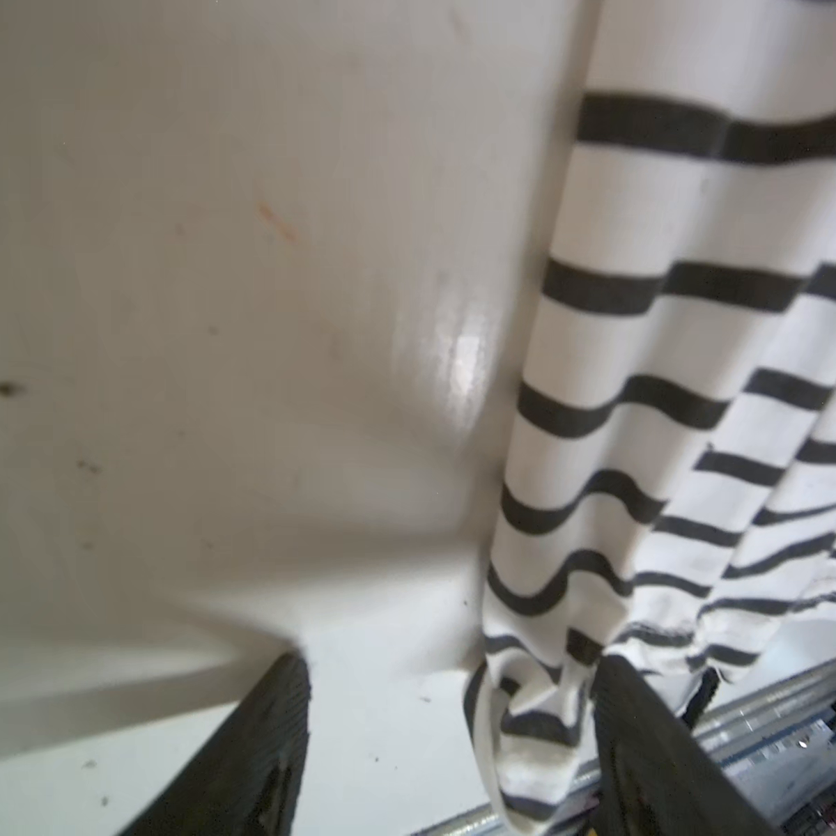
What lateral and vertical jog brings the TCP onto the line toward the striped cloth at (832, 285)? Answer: 5.6 centimeters to the right, then 7.3 centimeters up
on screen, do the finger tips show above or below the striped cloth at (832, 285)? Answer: below
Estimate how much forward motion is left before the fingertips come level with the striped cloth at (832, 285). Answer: 0.6 centimeters
